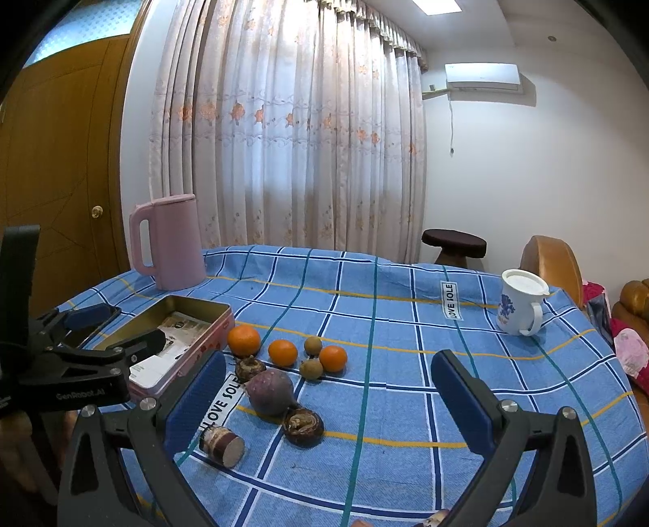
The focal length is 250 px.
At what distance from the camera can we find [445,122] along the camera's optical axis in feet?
6.596

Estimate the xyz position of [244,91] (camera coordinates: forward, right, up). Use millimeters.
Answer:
(965, -431, 977)

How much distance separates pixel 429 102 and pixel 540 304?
2702 millimetres

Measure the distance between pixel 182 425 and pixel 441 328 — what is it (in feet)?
1.338

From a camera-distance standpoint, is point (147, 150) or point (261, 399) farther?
point (147, 150)

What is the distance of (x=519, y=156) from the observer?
162.8 cm

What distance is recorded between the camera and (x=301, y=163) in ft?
4.528

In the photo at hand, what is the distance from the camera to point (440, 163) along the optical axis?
2.211 m

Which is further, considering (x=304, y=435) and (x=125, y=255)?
(x=125, y=255)

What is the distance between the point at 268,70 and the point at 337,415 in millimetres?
1590

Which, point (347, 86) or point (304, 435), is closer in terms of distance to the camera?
point (304, 435)

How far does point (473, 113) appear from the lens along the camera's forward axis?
177.9 centimetres

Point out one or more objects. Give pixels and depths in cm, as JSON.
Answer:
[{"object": "dark brown tuber", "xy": [303, 422], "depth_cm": 20.6}, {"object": "white mug", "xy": [521, 302], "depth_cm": 32.6}, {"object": "open pink tin", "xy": [191, 308], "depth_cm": 39.0}, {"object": "purple round root", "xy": [271, 392], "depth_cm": 21.9}, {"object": "pink jug", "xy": [168, 243], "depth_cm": 47.7}]

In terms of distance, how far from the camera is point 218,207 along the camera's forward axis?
1.125 meters

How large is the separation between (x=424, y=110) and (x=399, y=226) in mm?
1404

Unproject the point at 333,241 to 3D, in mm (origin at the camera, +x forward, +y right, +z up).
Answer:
(1652, 39, 253)

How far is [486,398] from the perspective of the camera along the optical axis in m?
0.065

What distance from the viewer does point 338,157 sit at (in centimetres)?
151.5
